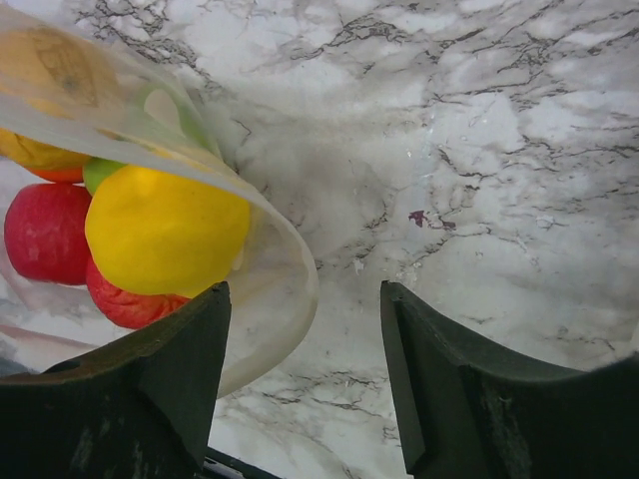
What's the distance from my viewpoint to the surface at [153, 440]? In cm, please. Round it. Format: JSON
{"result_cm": 8}
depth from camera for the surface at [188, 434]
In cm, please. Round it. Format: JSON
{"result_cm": 10}
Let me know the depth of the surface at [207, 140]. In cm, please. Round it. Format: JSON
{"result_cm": 23}
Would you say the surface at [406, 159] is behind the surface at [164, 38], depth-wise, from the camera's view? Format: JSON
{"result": false}
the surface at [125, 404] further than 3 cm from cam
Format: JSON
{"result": true}
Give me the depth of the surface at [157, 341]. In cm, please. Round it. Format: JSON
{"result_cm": 9}
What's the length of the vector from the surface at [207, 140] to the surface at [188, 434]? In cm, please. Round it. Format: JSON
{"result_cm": 17}
